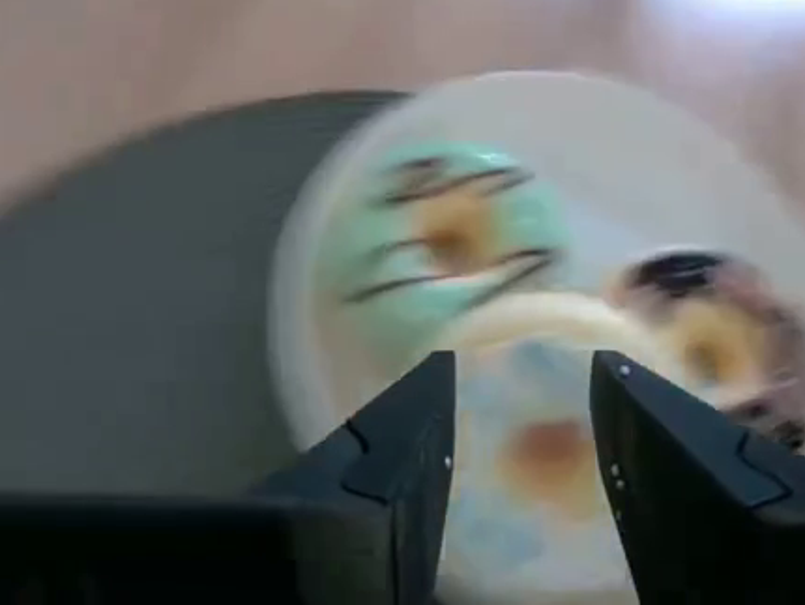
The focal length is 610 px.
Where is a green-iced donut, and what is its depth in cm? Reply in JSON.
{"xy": [448, 236], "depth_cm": 20.2}
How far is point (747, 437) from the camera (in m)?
0.071
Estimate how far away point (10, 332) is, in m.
0.190
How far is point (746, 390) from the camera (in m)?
0.190
